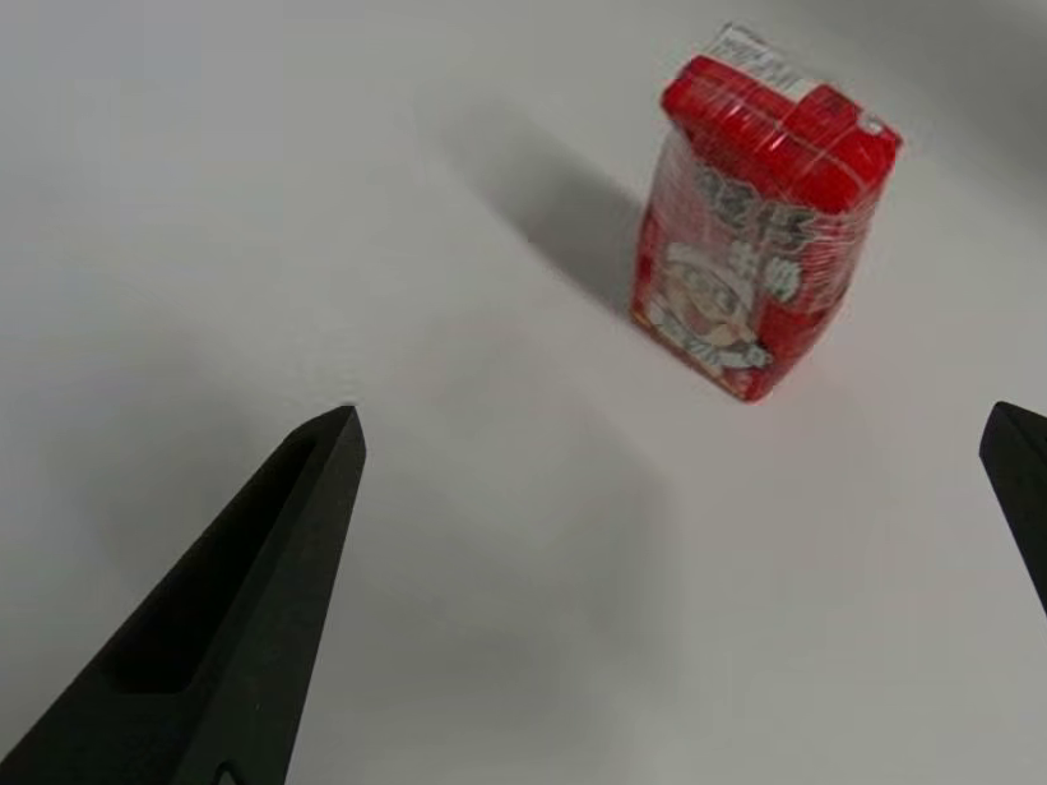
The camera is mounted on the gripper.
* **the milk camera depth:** 17.6 cm
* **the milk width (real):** 5.3 cm
